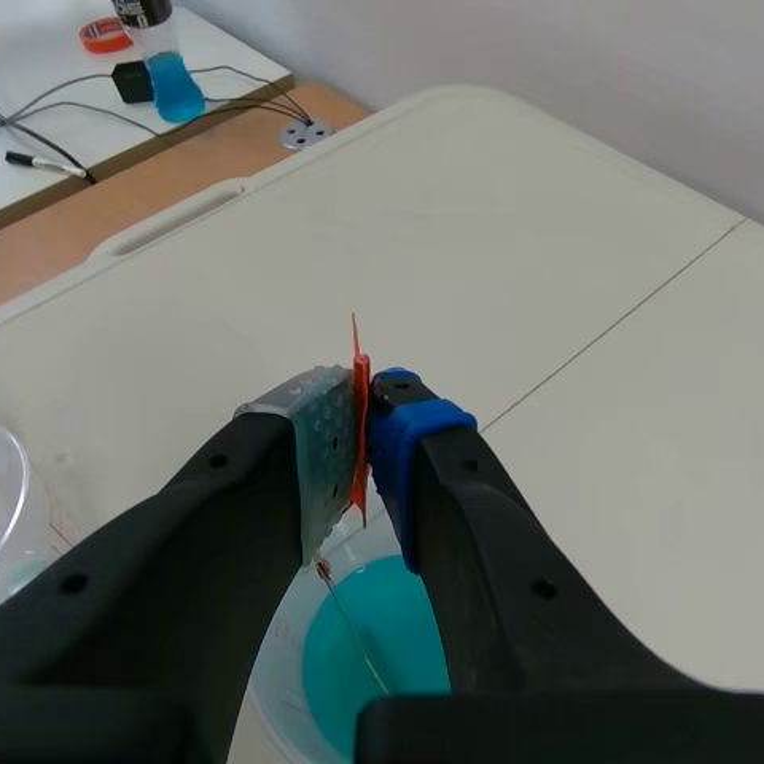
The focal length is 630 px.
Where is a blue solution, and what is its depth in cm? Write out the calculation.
Position in the image: (179, 99)
Edge pixels: (153, 95), (191, 80)
Size in pixels = √((191 − 153)² + (95 − 80)²) = 41 px
Real size ≈ 5.9 cm
Distance = focal length × real size ÷ size in pixels = 630 × 5.9 ÷ 41 = 90.7 cm
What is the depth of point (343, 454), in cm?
12.4
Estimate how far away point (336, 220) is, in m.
0.421
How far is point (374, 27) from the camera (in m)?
0.786
